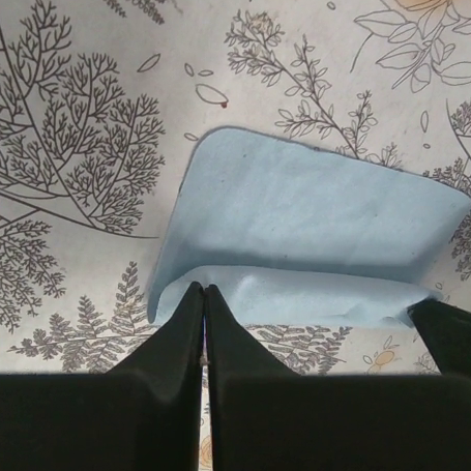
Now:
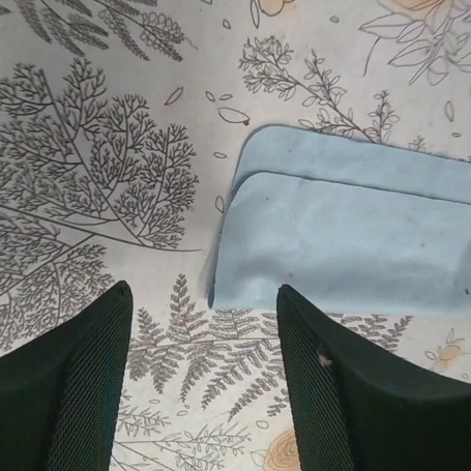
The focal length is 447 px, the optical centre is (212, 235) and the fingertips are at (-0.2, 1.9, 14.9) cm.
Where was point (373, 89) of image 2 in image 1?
[357, 87]
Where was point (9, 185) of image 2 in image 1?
out of view
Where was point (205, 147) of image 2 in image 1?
[176, 126]
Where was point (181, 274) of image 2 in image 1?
[132, 262]
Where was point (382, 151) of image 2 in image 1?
[340, 161]
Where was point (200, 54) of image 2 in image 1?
[184, 19]
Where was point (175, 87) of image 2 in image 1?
[151, 53]
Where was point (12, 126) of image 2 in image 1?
out of view
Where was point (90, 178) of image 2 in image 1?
[41, 145]
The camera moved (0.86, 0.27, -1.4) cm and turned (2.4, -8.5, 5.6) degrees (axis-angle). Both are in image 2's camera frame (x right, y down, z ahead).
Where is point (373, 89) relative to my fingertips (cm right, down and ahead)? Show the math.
Match in image 1: (357, 87)
Lens distortion: small
Without the rotation = (357, 87) rotated by (-2.4, 8.5, -5.6) degrees = (416, 82)
Disparity in x = 416 - 373 = 43 px
Pixels from centre = 416 - 212 = 204 px
Depth = (focal length * move right - pixels from centre * move ahead) / disparity = (447 * 0.86 - 204 * (-1.4)) / 43 = (384.42 - (-285.6)) / 43 = 670.02 / 43 = 15.6 cm
Right of the camera = (x - centre x) * depth / focal length = (373 - 212) * 15.6 / 447 = 5.6 cm
Down from the camera = (y - centre y) * depth / focal length = (89 - 235) * 15.6 / 447 = -5.1 cm
From the fingertips = (right, down, depth) - fingertips = (5.6, -5.1, 15.6) - (-0.2, 1.9, 14.9) = (5.8, -7.0, 0.7) cm
Between the fingers? no
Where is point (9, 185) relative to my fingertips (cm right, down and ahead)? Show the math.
Match in image 1: out of view, so can't triangulate
Estimated depth ≈ 13.9 cm
Right of the camera = (x - centre x) * depth / focal length = (9 - 212) * 13.9 / 447 = -6.3 cm
Down from the camera = (y - centre y) * depth / focal length = (185 - 235) * 13.9 / 447 = -1.6 cm
From the fingertips = (right, down, depth) - fingertips = (-6.3, -1.6, 13.9) - (-0.2, 1.9, 14.9) = (-6.1, -3.5, -1.0) cm
Between the fingers? no
